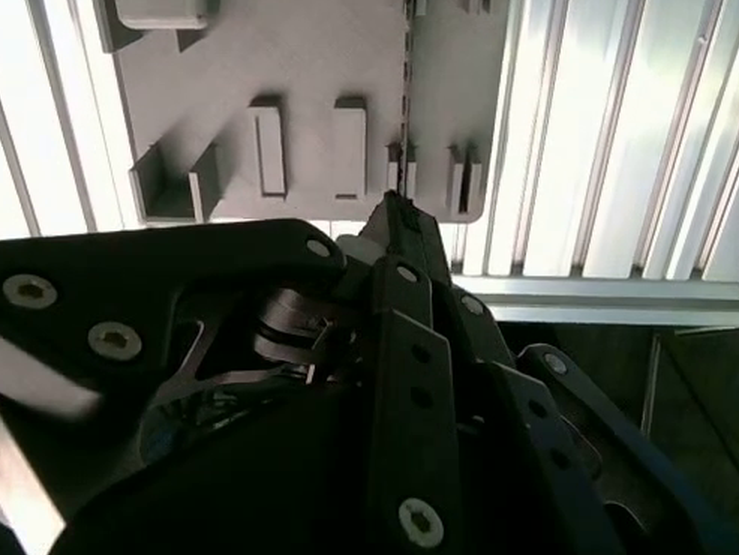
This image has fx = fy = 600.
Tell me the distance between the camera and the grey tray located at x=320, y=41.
0.313 meters

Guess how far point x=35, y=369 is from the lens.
0.069 meters

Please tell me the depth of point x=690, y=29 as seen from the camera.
0.311 meters

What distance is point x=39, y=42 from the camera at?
0.323 meters

